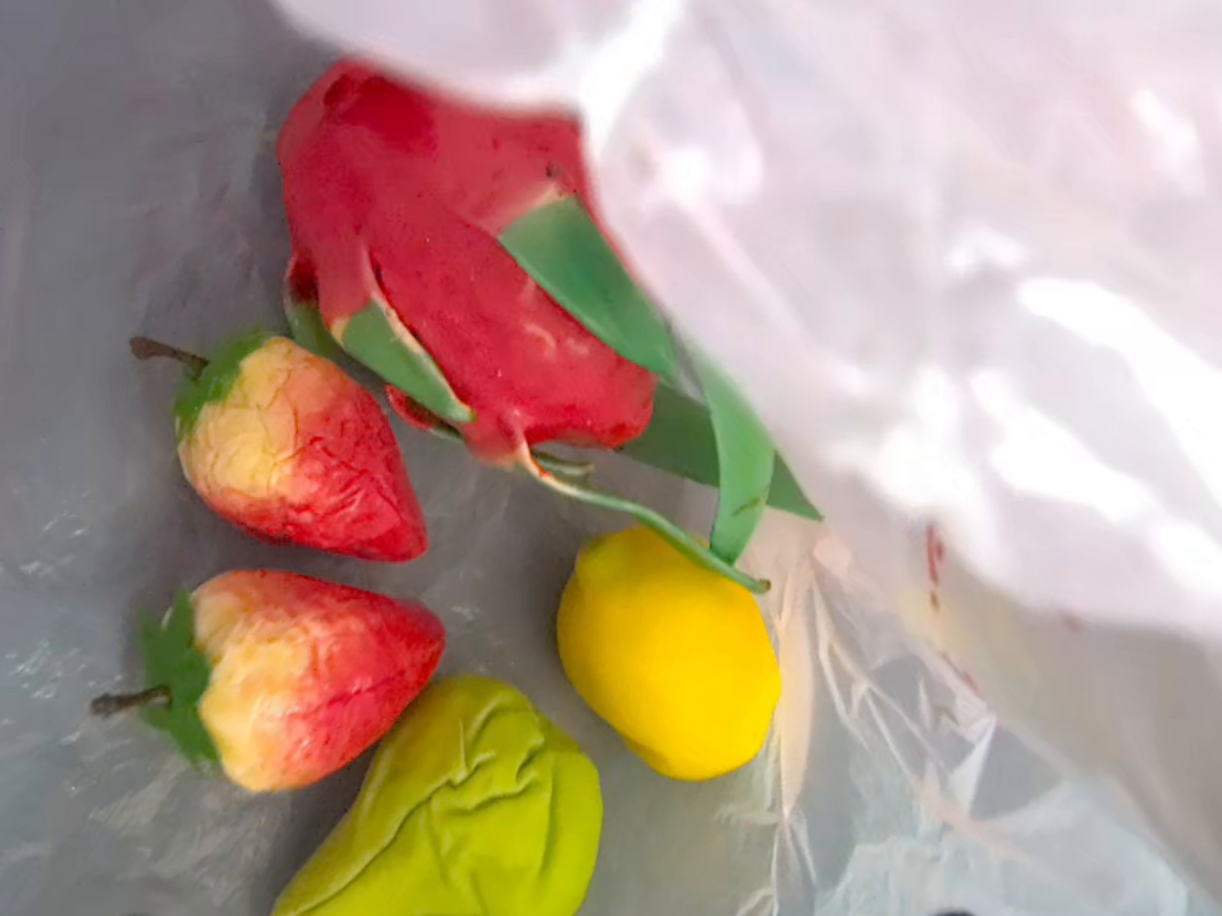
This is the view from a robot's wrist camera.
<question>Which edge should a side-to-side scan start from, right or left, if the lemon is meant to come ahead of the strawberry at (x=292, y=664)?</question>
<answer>right</answer>
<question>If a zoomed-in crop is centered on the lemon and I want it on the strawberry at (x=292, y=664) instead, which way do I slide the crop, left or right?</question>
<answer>left</answer>
